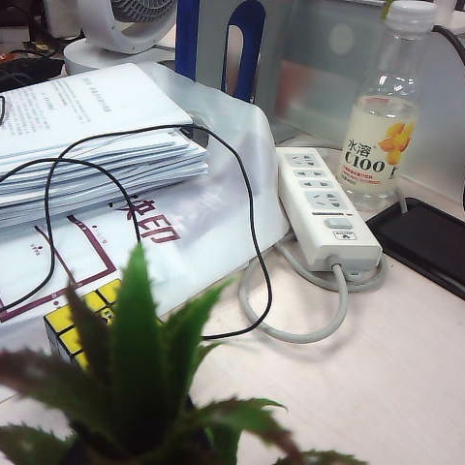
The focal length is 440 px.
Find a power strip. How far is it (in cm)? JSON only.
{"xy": [332, 232], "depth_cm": 37.9}
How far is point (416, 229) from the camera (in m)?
0.450
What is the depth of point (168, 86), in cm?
53.7
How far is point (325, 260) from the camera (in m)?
0.374
